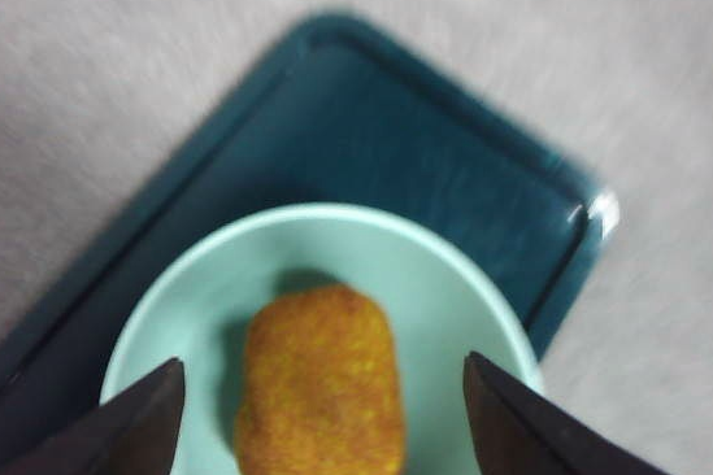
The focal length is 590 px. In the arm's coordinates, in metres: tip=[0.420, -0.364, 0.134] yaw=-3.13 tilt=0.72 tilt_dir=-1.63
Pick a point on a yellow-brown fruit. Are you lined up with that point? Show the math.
Yellow-brown fruit: at (320, 401)
Where the gripper would land, going straight down: (318, 396)
Offset right in the picture ≈ 0.000 m
Offset up in the picture ≈ -0.002 m
Picture right, in the arm's axes = (cos(yaw), sin(yaw)) = (cos(-3.13), sin(-3.13)) = (-1.000, -0.012)
Picture up, in the arm's axes = (-sin(yaw), cos(yaw)) = (0.012, -1.000)
Move = offset right × picture right + offset up × picture up = 0.000 × (-1.000, -0.012) + (-0.002) × (0.012, -1.000) = (0.000, 0.002) m
Target = tip + move = (0.420, -0.364) + (0.000, 0.002) = (0.420, -0.362) m
Length of the move = √(0.000² + 0.002²) = 0.002 m
Lined up (within 0.02 m)? 0.002 < 0.02, so yes
